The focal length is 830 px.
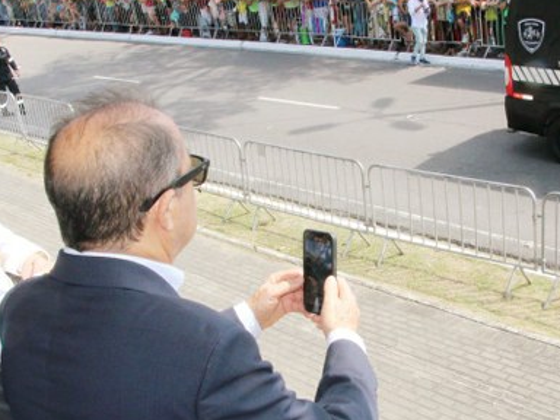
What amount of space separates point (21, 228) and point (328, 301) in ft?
26.6

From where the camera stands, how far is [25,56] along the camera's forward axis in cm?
2343

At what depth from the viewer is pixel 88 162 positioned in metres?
1.94

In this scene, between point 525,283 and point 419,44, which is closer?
point 525,283

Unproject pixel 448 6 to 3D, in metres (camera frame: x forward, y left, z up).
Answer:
(16.02, -3.31, 3.99)

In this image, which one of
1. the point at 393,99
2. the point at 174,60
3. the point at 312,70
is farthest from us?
the point at 174,60

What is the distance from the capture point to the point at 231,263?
8.33 metres

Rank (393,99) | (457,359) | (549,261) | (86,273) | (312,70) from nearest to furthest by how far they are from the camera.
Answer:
(86,273) → (457,359) → (549,261) → (393,99) → (312,70)

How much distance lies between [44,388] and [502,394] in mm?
4484

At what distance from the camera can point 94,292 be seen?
1.89 metres

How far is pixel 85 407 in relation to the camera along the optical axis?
1.84m

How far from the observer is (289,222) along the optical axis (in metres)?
9.26

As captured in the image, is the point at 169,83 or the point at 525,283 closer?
the point at 525,283

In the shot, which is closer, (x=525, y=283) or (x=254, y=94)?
(x=525, y=283)

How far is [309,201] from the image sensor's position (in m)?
9.61

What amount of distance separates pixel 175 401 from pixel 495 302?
5540 mm

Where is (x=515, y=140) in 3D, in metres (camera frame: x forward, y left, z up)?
(11.35, -3.29, 0.97)

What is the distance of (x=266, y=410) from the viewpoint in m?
1.74

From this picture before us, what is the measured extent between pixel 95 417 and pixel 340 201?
751 centimetres

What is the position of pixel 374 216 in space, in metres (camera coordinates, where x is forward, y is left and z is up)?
(8.55, -0.98, -0.07)

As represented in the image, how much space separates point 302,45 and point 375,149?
8125mm

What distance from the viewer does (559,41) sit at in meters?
9.82

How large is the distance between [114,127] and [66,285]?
383 mm
